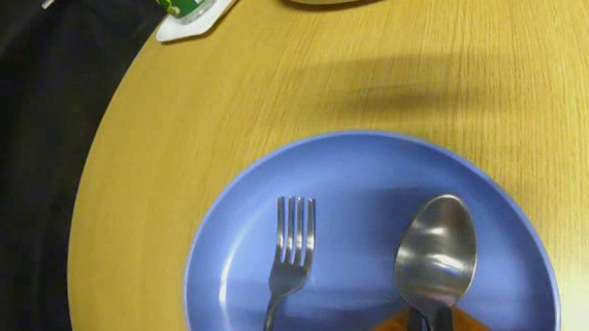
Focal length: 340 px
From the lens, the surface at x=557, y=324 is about 9.8 cm away.
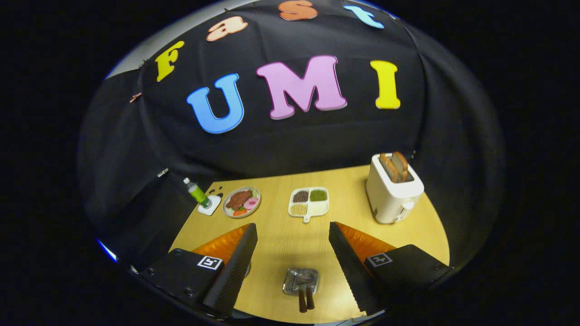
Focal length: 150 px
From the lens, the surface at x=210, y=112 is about 62.9 cm away.
